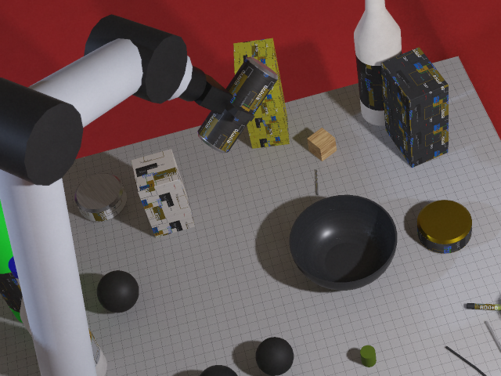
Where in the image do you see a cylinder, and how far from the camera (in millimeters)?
(368, 356), 1483 millimeters

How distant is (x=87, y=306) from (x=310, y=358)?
1.237 ft

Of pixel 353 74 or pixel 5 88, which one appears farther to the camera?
pixel 353 74

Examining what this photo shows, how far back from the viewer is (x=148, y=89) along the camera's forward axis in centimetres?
122.8

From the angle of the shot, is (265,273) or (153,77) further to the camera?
(265,273)

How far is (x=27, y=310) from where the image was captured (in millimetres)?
1185

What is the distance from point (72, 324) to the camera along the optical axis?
1.195 m

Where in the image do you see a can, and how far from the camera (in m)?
(244, 96), 1.407 m

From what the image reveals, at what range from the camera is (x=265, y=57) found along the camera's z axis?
5.400ft

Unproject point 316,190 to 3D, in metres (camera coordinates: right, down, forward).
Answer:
(0.111, 0.005, 1.710)

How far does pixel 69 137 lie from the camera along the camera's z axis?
1.039 meters

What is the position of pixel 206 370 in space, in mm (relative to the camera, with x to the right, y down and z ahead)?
(-64, 264, 1472)

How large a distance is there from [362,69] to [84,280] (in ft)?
1.888

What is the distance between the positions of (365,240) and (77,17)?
1.659 m

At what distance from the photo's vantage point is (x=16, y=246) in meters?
1.112

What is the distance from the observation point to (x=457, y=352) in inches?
58.88

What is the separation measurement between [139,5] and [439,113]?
1.569 metres

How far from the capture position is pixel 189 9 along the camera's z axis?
9.720 feet

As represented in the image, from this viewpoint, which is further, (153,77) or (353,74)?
(353,74)
